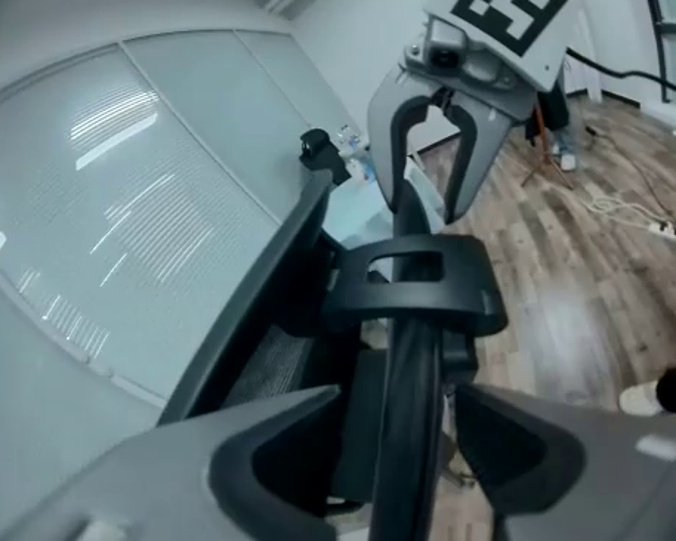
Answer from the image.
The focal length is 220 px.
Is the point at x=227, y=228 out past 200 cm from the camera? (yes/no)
no
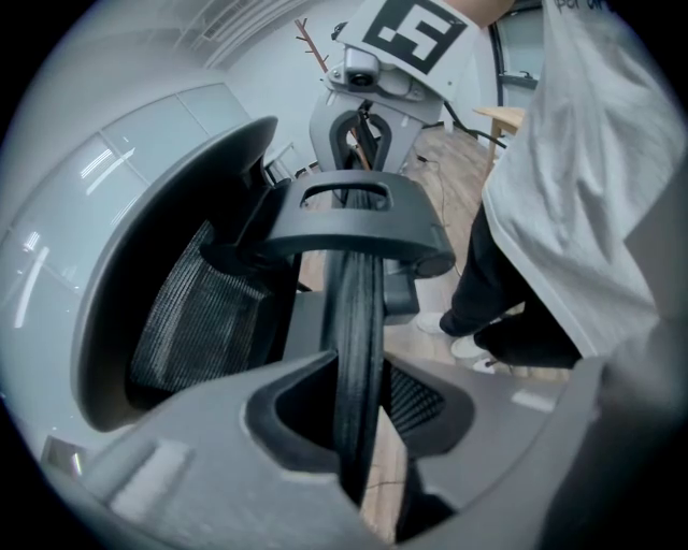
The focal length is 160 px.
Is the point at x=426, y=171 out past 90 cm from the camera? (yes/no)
yes
